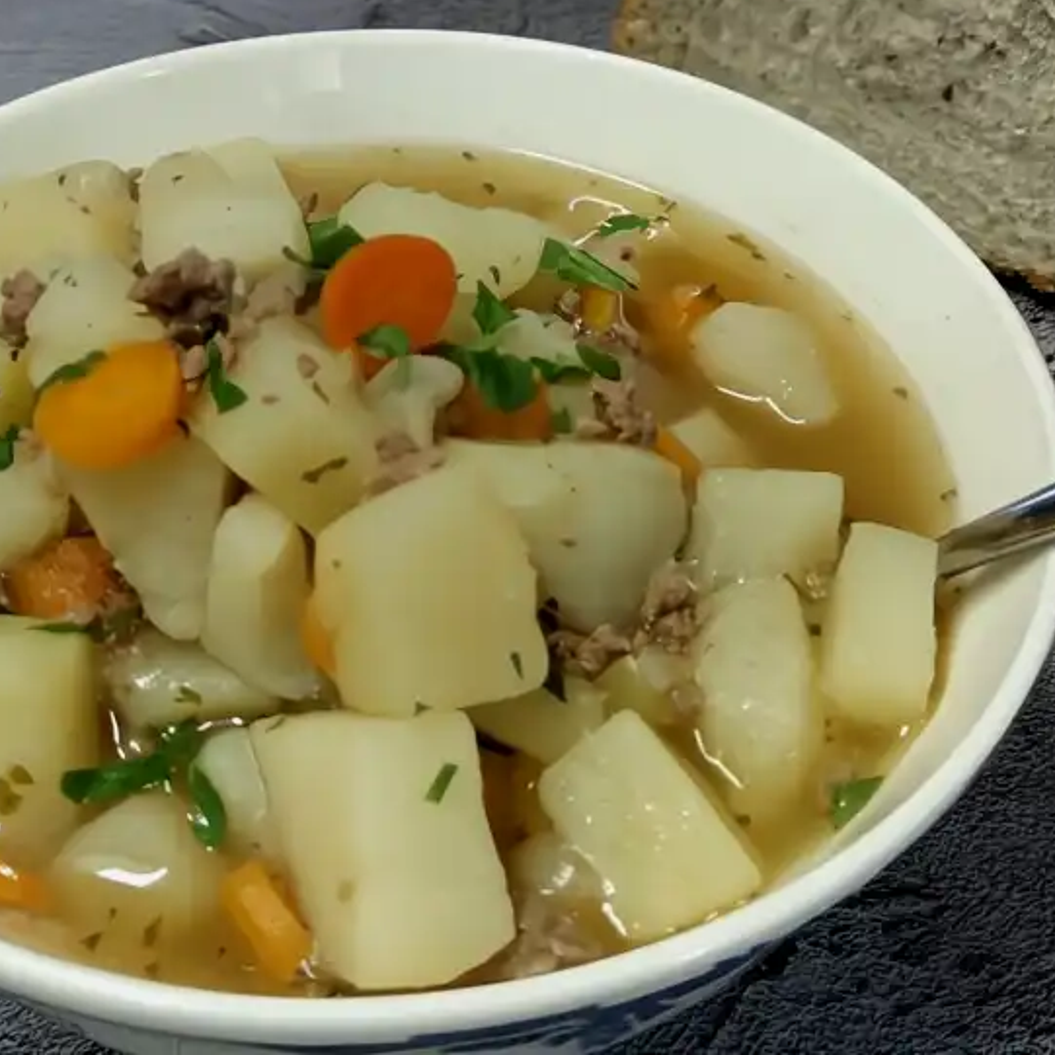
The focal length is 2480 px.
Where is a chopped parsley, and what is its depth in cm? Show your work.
Pixel: (156, 777)
Edge pixels: (67, 773), (219, 790)
Size in pixels = sqrt((219 - 67)^2 + (790 - 773)^2) = 153 px
True size: about 2.1 cm
Depth = focal length * true size / size in pixels = 2480 * 2.1 / 153 = 34.0 cm
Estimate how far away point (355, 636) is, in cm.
32.0
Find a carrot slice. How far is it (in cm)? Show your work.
Pixel: (114, 408)
Edge pixels: (47, 443), (182, 371)
Size in pixels = sqrt((182 - 47)^2 + (443 - 371)^2) = 153 px
True size: about 2.1 cm
Depth = focal length * true size / size in pixels = 2480 * 2.1 / 153 = 34.0 cm
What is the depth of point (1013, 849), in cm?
39.7
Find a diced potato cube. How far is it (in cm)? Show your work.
Pixel: (389, 843)
Edge pixels: (324, 714), (451, 981)
Size in pixels = sqrt((451 - 324)^2 + (981 - 714)^2) = 296 px
True size: about 3.7 cm
Depth = focal length * true size / size in pixels = 2480 * 3.7 / 296 = 31.0 cm
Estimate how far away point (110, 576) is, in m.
0.35
